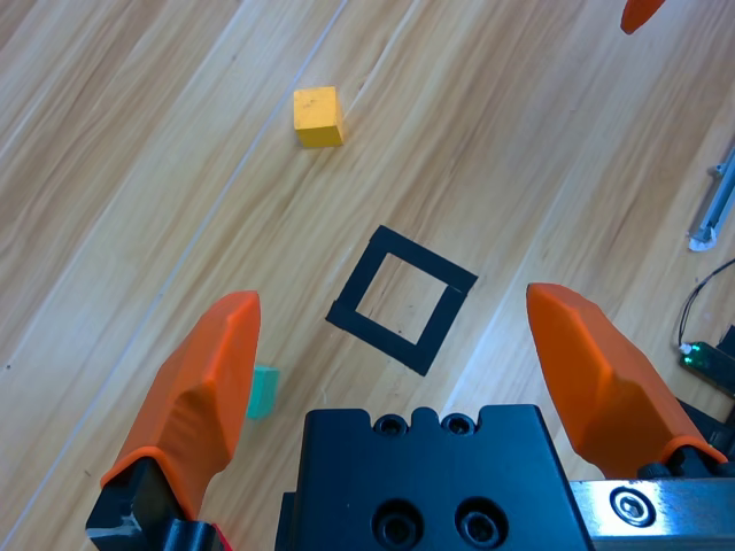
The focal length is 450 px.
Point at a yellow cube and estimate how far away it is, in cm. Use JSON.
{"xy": [317, 117], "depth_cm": 40.8}
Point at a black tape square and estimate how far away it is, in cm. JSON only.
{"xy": [356, 277], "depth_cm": 42.0}
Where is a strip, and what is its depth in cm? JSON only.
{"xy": [719, 201], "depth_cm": 38.9}
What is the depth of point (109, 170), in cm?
46.7
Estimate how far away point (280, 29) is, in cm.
47.3
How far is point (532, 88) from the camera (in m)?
0.434
